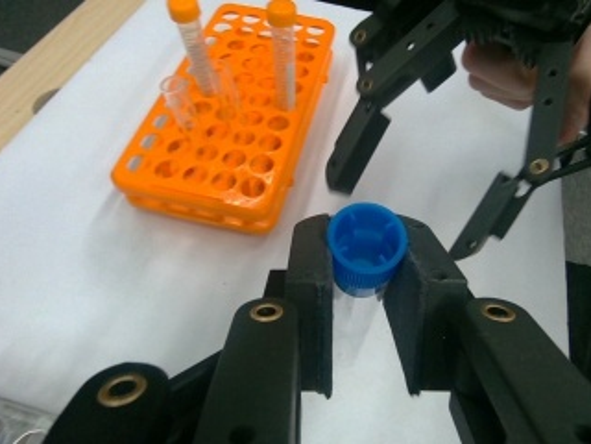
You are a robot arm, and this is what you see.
Would a ruler show the blue cap at (366, 230) as wider than 38 mm? Yes or no?
no
